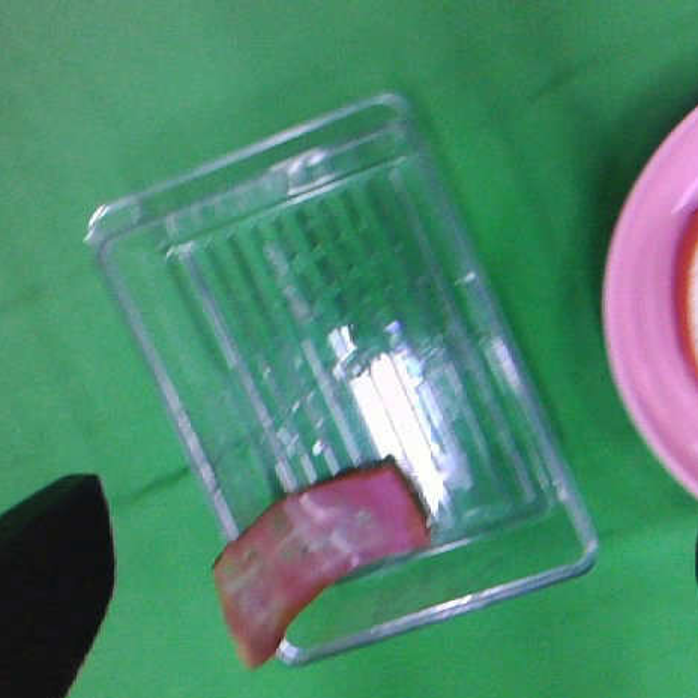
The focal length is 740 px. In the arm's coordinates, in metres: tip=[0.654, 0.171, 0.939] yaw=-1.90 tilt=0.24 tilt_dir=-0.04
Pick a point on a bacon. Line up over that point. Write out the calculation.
Bacon: pixel (320, 548)
Spot straight below the gripper: (428, 339)
Error right in the picture ≈ -0.045 m
Error up in the picture ≈ -0.094 m
Picture right, in the arm's axes = (cos(yaw), sin(yaw)) = (cos(-1.90), sin(-1.90)) = (-0.323, -0.946)
Picture up, in the arm's axes = (-sin(yaw), cos(yaw)) = (0.946, -0.323)
Move = error right × picture right + error up × picture up = -0.045 × (-0.323, -0.946) + (-0.094) × (0.946, -0.323) = (-0.074, 0.073) m
New position = tip + move = (0.654, 0.171) + (-0.074, 0.073) = (0.580, 0.244) m
Length of the move = √((-0.074)² + 0.073²) = 0.104 m
Lined up already (within 0.02 m)? 0.104 ≥ 0.02, so no
